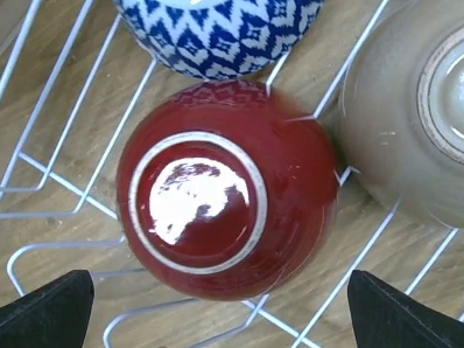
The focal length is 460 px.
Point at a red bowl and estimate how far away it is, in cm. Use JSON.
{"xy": [226, 176], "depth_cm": 18.2}
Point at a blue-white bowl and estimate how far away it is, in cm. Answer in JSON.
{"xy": [218, 7], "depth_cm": 19.5}
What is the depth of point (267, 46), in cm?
21.7
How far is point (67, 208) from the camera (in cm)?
29.8
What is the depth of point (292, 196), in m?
0.190
